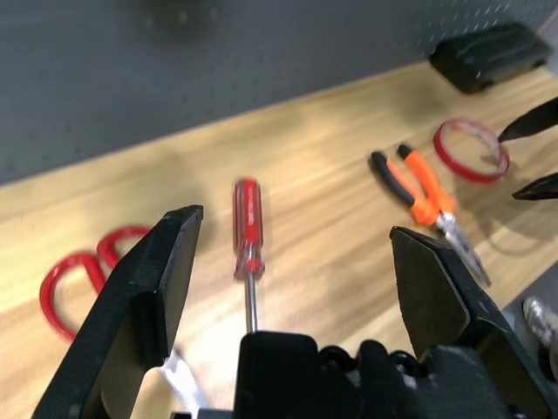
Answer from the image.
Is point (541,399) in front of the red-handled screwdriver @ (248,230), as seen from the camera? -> Yes.
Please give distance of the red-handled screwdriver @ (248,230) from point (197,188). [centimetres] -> 7.4 centimetres.
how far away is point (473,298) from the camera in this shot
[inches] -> 3.2 inches.
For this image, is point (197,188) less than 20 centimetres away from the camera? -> No.
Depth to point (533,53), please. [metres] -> 0.493 metres.
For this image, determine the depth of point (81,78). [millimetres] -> 229 millimetres.
